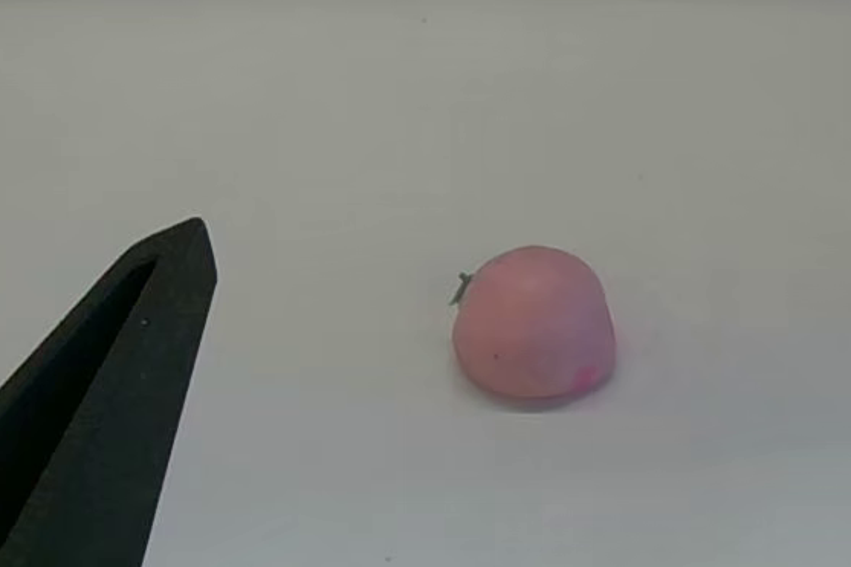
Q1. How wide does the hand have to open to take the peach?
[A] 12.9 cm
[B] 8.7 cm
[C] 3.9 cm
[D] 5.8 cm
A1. D

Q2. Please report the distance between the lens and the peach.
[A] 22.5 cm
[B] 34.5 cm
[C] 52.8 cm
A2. B

